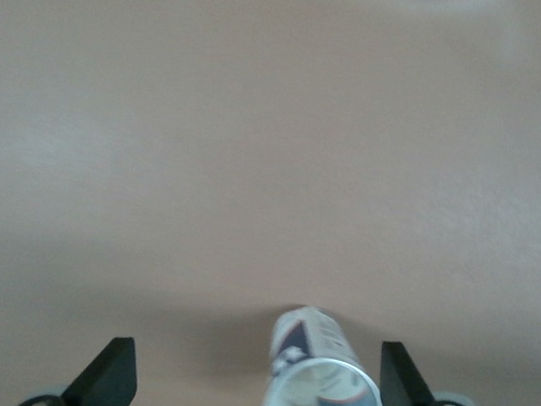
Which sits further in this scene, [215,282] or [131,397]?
[215,282]

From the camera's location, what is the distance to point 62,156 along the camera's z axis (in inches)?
19.10

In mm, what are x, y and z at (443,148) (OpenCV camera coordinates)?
(200, -63, 475)

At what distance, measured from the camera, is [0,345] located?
18.61 inches

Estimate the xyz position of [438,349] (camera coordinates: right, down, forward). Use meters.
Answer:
(0.189, 0.165, 0.460)

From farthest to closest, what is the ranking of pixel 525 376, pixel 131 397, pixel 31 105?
pixel 31 105
pixel 525 376
pixel 131 397

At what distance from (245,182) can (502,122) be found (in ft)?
1.01

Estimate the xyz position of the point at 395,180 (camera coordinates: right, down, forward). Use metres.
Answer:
(0.143, -0.026, 0.474)

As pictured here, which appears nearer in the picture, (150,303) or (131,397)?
(131,397)

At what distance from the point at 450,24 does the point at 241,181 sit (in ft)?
1.01

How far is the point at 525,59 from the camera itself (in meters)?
0.48

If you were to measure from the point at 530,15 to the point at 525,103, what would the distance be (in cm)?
10.7

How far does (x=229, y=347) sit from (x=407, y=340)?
200 millimetres

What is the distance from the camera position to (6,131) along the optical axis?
0.49 m

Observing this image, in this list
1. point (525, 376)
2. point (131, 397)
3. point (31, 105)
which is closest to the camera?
point (131, 397)

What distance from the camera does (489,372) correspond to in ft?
1.50

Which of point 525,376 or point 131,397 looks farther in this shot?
point 525,376

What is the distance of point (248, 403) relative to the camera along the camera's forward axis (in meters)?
0.46

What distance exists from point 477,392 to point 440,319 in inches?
3.59

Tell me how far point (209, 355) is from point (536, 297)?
0.38 metres

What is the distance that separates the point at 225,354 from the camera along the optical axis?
465mm

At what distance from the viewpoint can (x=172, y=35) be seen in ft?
1.61

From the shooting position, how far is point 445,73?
0.48 m
